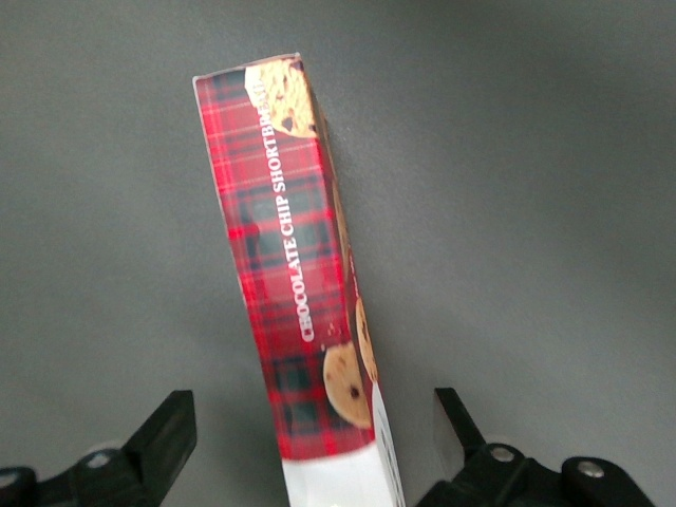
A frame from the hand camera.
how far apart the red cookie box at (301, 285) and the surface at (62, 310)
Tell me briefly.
It comes to 0.173 metres.

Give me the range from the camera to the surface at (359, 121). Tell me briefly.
Somewhere near 0.225 metres.

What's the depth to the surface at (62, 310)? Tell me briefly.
Its depth is about 0.233 metres.

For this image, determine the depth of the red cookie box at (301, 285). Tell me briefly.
The camera is 0.142 metres from the red cookie box at (301, 285).

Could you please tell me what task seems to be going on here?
Picking up a box of shortbread

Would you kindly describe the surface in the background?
It is a plain, dark grey surface.

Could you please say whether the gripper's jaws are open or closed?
The gripper's jaws are open, with a wide gap between them.

